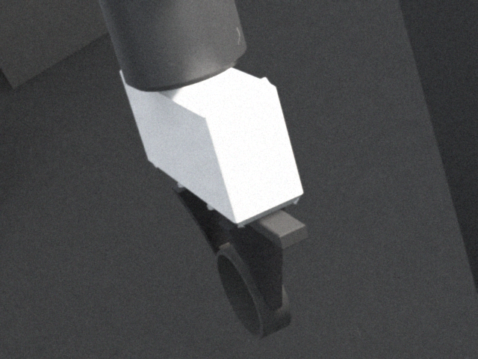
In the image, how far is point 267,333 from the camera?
17.02 inches

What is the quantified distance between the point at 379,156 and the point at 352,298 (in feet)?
1.228

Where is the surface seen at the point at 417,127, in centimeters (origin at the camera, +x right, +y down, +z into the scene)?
(36.9, -10.8, 205.9)

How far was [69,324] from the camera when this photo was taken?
1.968m

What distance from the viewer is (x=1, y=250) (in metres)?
2.218

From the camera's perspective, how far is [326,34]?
2425 millimetres

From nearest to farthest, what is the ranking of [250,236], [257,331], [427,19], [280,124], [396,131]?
[280,124], [250,236], [257,331], [427,19], [396,131]

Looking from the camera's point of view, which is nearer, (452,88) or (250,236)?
(250,236)

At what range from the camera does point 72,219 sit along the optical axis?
2.216m

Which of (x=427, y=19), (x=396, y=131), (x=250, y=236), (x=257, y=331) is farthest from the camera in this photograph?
(x=396, y=131)

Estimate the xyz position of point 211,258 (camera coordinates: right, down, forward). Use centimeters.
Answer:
(-5.4, 15.7, 197.3)

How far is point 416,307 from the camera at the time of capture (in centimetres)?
171.2

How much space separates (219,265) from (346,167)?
1.604 metres

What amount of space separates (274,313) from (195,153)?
8.5cm

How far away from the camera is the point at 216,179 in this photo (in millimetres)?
372

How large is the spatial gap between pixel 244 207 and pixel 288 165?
0.023 metres

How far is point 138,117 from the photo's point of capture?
17.45 inches

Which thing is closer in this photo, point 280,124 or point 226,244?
point 280,124

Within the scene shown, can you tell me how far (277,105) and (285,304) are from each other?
10.0cm

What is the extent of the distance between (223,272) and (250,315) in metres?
0.023

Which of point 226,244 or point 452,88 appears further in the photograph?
point 452,88

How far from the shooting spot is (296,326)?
1.770m

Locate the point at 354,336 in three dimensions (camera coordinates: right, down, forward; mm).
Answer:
(199, 270, 1711)
